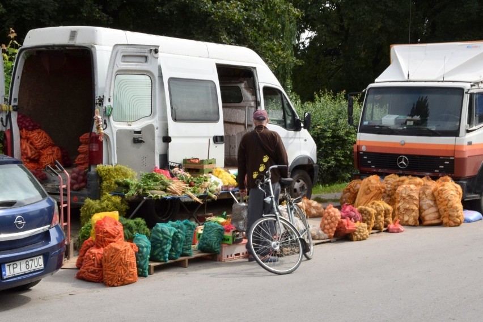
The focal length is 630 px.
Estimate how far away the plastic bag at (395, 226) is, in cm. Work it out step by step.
Opposite edges: (387, 228), (404, 229)
Real size: about 29.2 cm
Size in pixels = sqrt((404 - 387)^2 + (229 - 228)^2) = 17 px
Depth = focal length * real size / size in pixels = 630 * 29.2 / 17 = 1082.1 cm
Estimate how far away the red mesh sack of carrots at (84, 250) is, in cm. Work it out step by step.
Opposite edges: (92, 237), (75, 266)
Real size: about 40.2 cm
Size in pixels = sqrt((92 - 75)^2 + (266 - 237)^2) = 34 px
Depth = focal length * real size / size in pixels = 630 * 40.2 / 34 = 744.9 cm
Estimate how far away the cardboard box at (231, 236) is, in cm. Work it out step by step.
Opposite edges: (222, 239), (243, 235)
Real size: about 28.9 cm
Size in pixels = sqrt((243 - 222)^2 + (239 - 235)^2) = 21 px
Depth = focal length * real size / size in pixels = 630 * 28.9 / 21 = 867.0 cm
